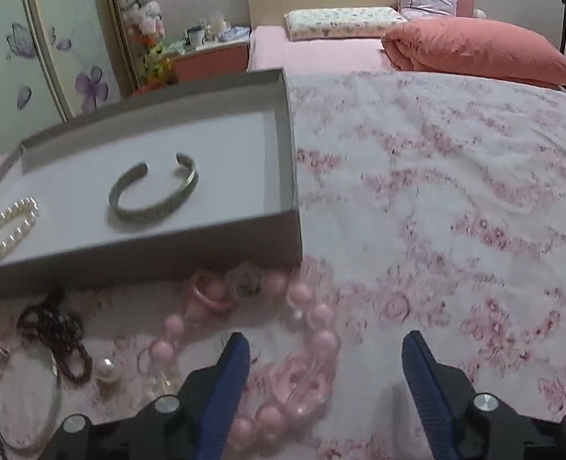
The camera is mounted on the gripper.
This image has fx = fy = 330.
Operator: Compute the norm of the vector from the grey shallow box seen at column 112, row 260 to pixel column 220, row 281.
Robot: 0.058m
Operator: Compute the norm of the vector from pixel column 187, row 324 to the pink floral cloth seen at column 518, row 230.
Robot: 0.192m
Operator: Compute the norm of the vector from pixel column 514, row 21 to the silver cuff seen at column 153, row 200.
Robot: 2.818m
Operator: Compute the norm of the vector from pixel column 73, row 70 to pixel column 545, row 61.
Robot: 2.103m
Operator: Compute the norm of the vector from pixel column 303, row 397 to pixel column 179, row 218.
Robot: 0.133m
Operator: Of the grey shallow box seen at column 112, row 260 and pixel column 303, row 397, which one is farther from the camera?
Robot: the grey shallow box seen at column 112, row 260
